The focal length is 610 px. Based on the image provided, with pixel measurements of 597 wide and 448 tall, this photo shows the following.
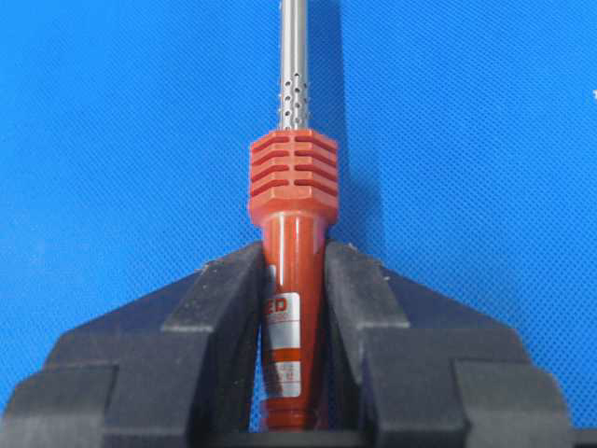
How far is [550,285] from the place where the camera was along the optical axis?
0.483 ft

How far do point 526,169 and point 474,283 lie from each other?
3.5cm

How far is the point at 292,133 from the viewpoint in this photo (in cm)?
15.4

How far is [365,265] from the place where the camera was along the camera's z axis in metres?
0.12

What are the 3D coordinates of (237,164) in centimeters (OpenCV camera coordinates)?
(-1.7, -2.0, 17.9)

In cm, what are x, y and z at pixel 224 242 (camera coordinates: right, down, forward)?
(-2.0, 0.3, 17.1)

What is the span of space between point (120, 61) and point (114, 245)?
0.229 feet

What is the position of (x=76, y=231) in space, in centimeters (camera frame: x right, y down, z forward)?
(-6.4, 0.0, 17.9)

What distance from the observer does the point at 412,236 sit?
0.16m

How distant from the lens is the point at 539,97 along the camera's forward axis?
16.9 cm

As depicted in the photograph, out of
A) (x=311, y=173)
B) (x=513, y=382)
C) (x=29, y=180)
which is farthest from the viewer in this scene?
(x=29, y=180)

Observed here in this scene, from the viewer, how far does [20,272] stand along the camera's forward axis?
0.582ft

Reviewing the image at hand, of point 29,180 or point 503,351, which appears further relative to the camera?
point 29,180

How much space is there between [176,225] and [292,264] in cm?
4.6

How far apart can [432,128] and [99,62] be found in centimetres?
11.6

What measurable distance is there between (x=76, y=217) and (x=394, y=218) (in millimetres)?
94

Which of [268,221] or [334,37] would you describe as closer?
[268,221]

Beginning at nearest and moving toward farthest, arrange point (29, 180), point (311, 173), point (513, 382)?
point (513, 382) → point (311, 173) → point (29, 180)

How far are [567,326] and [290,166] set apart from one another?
0.250ft

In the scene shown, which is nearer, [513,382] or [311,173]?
[513,382]

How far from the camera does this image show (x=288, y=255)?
5.70 inches

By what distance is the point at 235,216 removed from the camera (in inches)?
6.77

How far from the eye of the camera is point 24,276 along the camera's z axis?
0.579 feet
